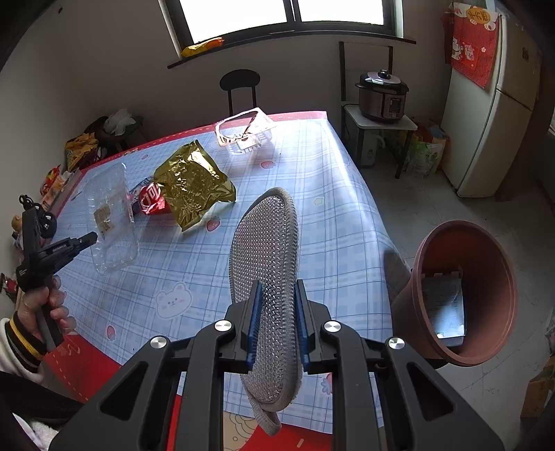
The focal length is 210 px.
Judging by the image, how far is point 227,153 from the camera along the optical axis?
46.3 cm

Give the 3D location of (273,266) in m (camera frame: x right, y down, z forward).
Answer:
(-0.001, 0.020, 0.117)

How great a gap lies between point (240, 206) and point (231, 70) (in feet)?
3.825

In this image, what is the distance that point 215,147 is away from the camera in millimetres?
492

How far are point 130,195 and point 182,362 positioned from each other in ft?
1.605

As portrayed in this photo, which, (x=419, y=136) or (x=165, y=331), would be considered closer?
(x=165, y=331)

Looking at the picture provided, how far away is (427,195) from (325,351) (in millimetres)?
1525

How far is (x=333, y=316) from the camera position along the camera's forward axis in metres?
0.211

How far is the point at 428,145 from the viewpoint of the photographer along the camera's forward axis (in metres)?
1.068

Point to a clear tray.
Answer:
(245, 133)

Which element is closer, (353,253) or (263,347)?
(263,347)

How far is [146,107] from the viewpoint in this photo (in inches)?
43.92

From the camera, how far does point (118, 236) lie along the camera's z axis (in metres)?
0.298

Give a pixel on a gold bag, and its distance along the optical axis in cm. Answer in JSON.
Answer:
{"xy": [193, 184], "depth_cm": 33.8}

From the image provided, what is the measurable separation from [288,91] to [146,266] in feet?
4.317

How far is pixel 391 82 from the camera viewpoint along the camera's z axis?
2.509 feet

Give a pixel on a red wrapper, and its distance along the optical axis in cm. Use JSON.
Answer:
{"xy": [150, 201], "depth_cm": 36.1}

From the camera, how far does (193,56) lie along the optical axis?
883mm

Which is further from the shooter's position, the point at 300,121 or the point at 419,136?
the point at 419,136

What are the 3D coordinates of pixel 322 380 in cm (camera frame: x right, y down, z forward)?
(4.7, 15.3, 17.6)
